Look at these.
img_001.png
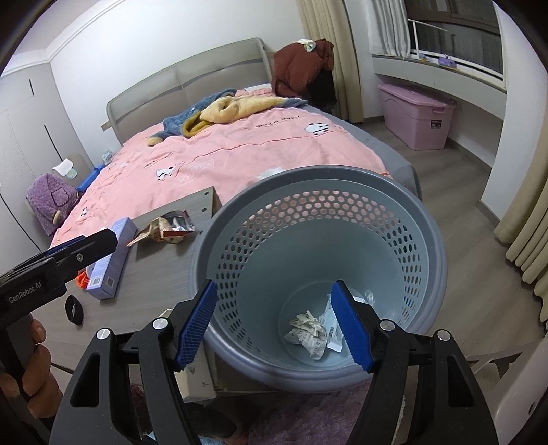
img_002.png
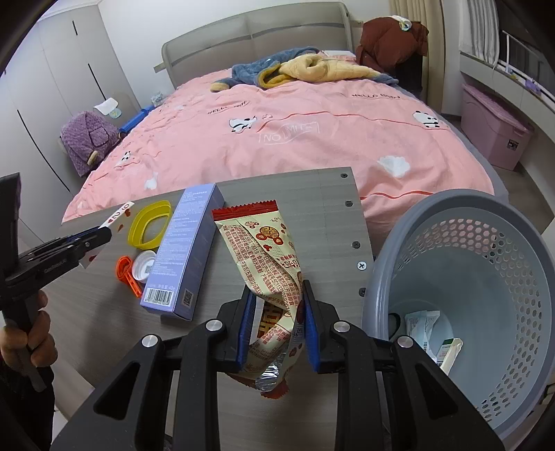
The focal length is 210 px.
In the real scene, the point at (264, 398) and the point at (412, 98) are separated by 96 centimetres, point to point.
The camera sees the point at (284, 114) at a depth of 47 centimetres.
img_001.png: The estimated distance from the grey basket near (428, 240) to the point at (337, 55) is 202 centimetres.
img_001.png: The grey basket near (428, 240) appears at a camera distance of 16 centimetres.
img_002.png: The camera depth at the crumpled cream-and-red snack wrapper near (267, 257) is 11 centimetres.
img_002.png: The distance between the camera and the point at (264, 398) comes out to 12 centimetres.
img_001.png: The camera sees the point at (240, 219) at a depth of 28 centimetres.
